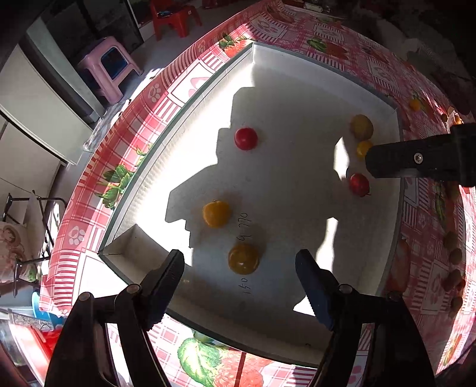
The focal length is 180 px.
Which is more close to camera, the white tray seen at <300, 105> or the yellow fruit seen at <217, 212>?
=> The yellow fruit
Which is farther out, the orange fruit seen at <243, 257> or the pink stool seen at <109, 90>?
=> The pink stool
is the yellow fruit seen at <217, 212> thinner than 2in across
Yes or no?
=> Yes
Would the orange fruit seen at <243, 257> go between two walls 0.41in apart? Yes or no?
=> No
